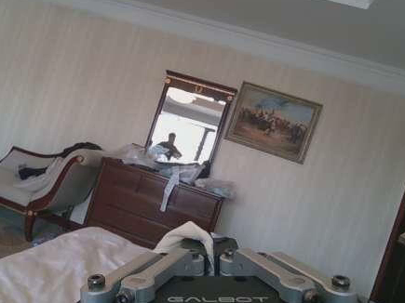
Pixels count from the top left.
Q: How far do you reckon the surface at (x=84, y=16) is from the surface at (x=197, y=154) in feet? Reply in plain English.
A: About 6.5 ft.
Q: How far do you reckon the surface at (x=20, y=171) is from the surface at (x=379, y=85) in feet? Reply in plain English.
A: About 11.9 ft.
Q: How far do you reckon the surface at (x=371, y=82) is from the surface at (x=37, y=27) in feet? Reply in plain English.
A: About 11.8 ft.
